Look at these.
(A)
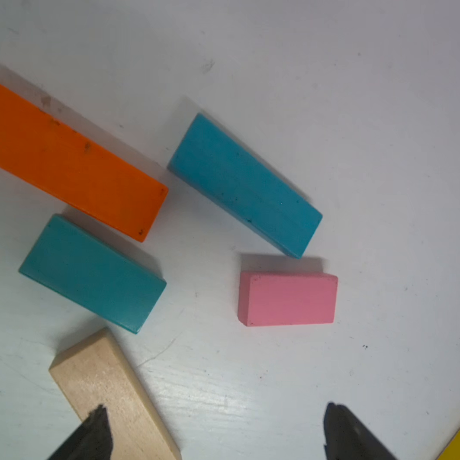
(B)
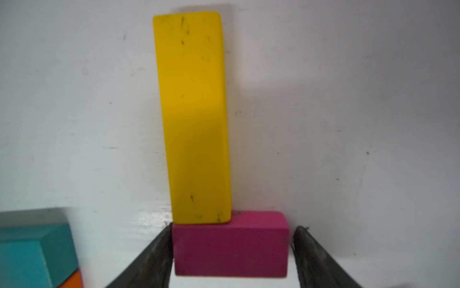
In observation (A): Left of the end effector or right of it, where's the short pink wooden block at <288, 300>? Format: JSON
{"answer": "right"}

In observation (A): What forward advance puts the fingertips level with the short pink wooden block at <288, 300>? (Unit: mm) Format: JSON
{"answer_mm": 80}

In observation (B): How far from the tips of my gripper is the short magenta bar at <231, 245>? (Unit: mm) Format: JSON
{"answer_mm": 10}

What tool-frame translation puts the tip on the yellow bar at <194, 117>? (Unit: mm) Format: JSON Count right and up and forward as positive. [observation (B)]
{"right_mm": -22, "up_mm": 64, "forward_mm": 12}

